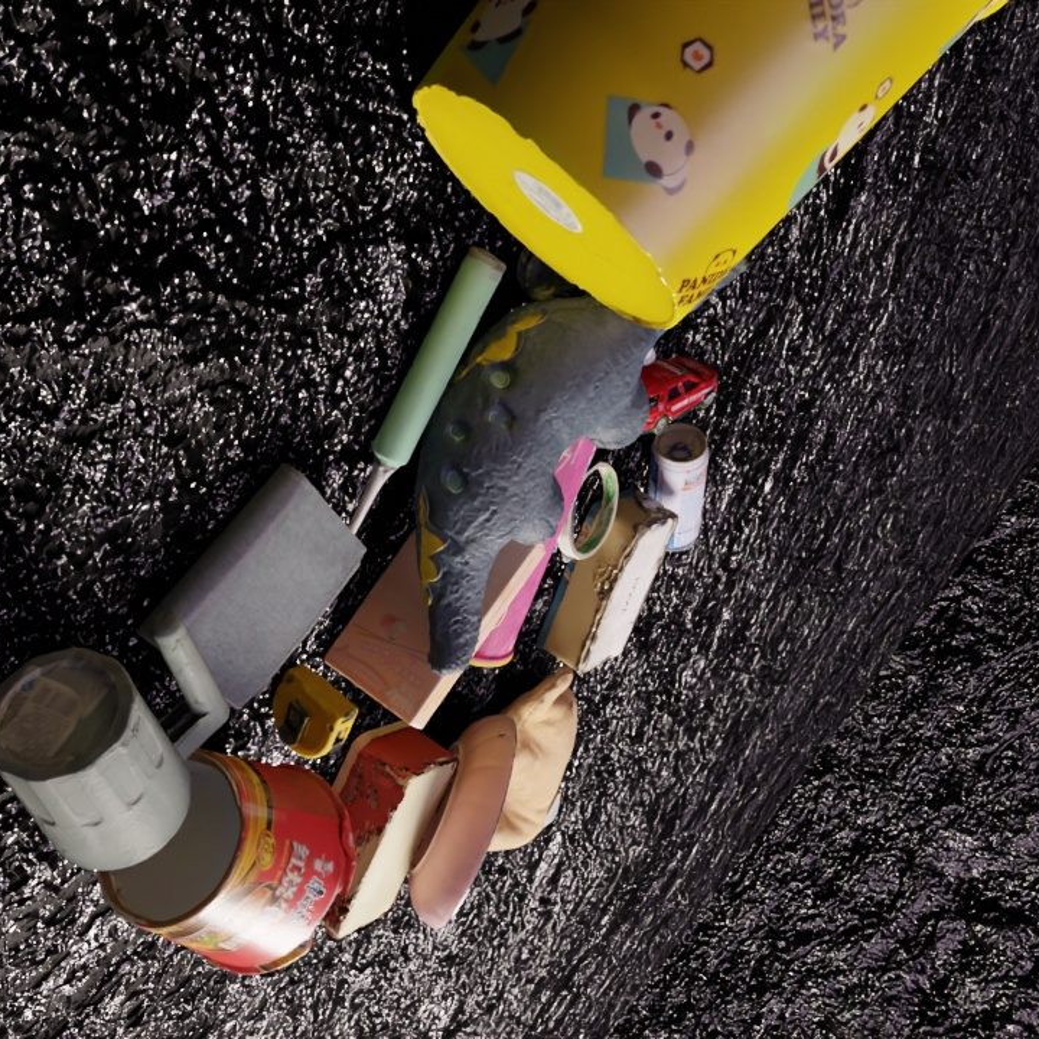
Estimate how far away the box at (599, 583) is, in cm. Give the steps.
Edges: (647, 497), (567, 666)
True span across the view ≈ 17.5 cm
Apparent span = √((647 − 567)² + (666 − 497)²) = 187 px
Focal length ≈ 1320 px
Depth = focal length × true span ÷ apparent span = 1320 × 17.5 ÷ 187 = 123.5 cm
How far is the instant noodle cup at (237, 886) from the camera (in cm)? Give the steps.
Edges: (300, 766), (186, 949)
True span across the view ≈ 13.5 cm
Apparent span = √((300 − 186)² + (949 − 766)²) = 216 px
Depth = focal length × true span ÷ apparent span = 1320 × 13.5 ÷ 216 = 82.5 cm
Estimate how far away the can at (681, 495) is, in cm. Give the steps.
Edges: (682, 422), (670, 552)
True span across the view ≈ 12.4 cm
Apparent span = √((682 − 670)² + (552 − 422)²) = 131 px
Depth = focal length × true span ÷ apparent span = 1320 × 12.4 ÷ 131 = 124.9 cm
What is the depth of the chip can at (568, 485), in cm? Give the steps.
Edges: (586, 439), (487, 669)
True span across the view ≈ 18.8 cm
Apparent span = √((586 − 487)² + (669 − 439)²) = 250 px
Depth = focal length × true span ÷ apparent span = 1320 × 18.8 ÷ 250 = 99.3 cm
